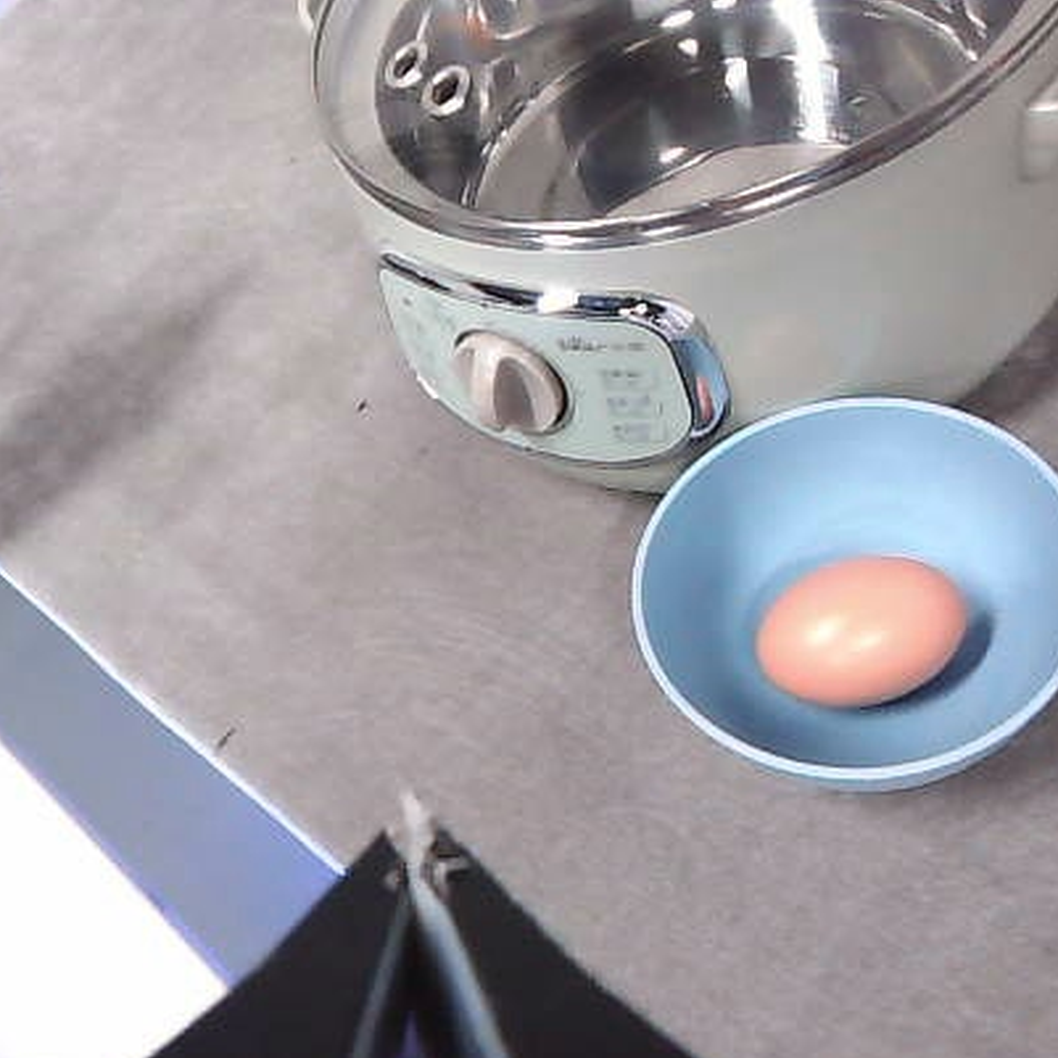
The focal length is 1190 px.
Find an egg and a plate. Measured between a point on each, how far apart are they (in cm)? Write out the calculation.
Egg: at (858, 626), depth ≈ 33.9 cm
Plate: at (716, 660), depth ≈ 37.3 cm
Offset in the image plane ≈ 3.3 cm
Depth offset = 37.3 - 33.9 = 3.4 cm
Distance = √(offset in the image plane² + depth offset²) = √(3.3² + 3.4²) = 4.7 cm
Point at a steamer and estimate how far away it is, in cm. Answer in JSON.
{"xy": [816, 286], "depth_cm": 32.1}
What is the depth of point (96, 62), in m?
0.724
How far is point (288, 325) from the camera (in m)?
0.548
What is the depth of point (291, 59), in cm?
65.2
